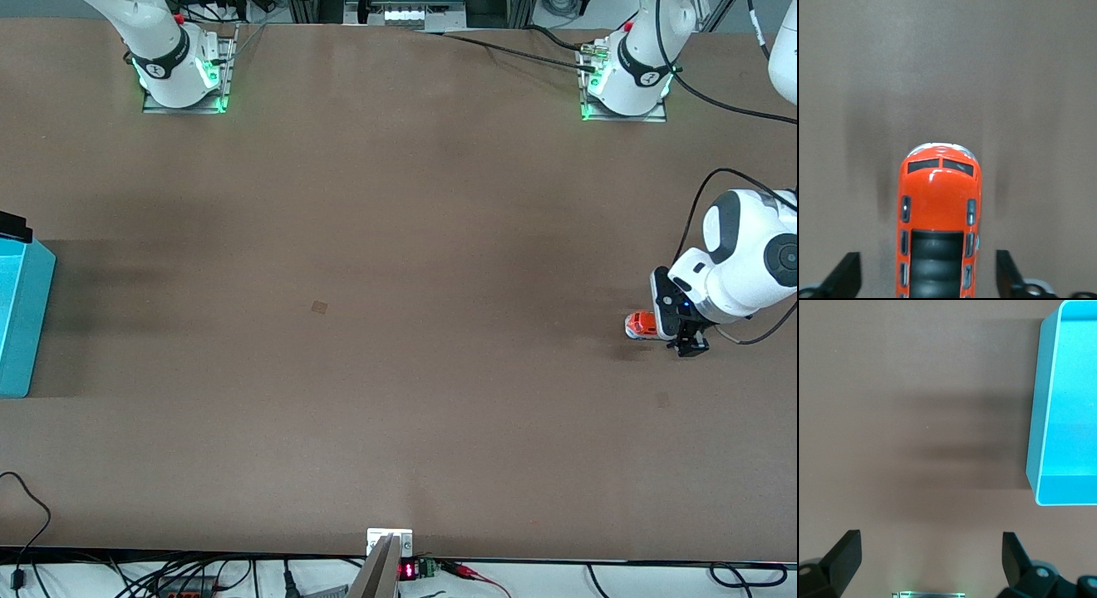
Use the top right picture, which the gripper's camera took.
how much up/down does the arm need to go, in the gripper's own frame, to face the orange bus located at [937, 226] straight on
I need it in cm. up by 3.1
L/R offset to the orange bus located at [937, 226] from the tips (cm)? right by 0.6
